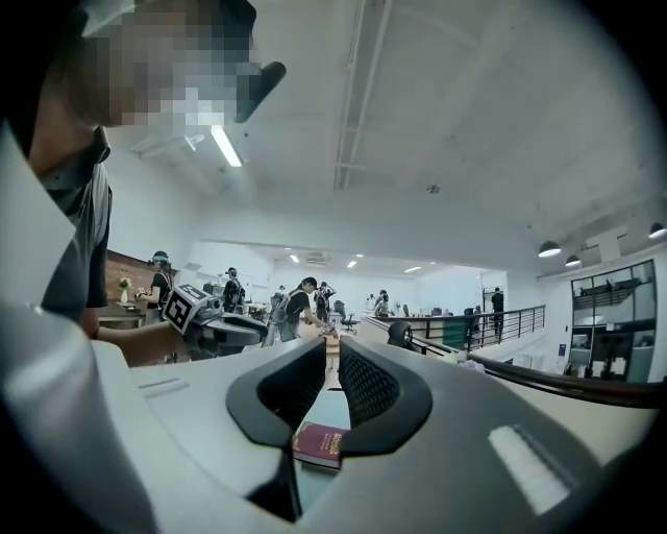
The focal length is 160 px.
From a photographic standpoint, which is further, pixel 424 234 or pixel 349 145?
pixel 424 234

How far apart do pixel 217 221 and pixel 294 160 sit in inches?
78.04

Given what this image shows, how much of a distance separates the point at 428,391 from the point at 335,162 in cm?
275.8

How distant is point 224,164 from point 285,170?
1123 millimetres

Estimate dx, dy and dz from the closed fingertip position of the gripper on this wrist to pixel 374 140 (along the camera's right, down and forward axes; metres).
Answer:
(0.560, -1.769, 1.804)

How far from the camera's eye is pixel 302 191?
2863 millimetres

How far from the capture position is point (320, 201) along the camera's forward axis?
2845 mm

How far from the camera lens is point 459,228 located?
2822 millimetres

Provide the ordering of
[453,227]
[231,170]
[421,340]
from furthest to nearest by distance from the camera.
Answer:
[453,227], [231,170], [421,340]

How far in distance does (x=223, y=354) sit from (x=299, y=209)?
9.294 ft

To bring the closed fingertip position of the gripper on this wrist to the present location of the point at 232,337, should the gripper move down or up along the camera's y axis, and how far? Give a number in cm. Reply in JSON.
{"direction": "down", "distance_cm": 8.3}

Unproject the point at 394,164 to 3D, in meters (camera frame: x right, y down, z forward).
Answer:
(0.966, -1.582, 2.290)

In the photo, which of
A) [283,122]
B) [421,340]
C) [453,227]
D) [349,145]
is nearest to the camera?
[421,340]

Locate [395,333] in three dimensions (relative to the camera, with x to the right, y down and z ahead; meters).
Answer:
(0.463, 0.572, 1.119)

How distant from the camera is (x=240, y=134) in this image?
1.712 meters

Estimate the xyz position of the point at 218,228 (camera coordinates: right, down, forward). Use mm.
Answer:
(-2351, -617, 2689)

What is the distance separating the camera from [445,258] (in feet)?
9.102

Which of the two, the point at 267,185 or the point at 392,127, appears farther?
the point at 267,185

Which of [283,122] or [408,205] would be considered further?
[408,205]

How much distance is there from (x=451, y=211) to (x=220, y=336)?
3.950 m

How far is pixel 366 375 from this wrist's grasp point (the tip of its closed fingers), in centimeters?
4.0

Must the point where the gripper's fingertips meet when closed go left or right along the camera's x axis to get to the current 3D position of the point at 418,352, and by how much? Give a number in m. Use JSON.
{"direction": "right", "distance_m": 0.600}

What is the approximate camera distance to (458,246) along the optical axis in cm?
278.6

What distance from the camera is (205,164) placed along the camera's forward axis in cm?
211.3

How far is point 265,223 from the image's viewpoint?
2.730 m

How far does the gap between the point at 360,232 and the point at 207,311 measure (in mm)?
2708

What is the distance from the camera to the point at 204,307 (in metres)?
0.248
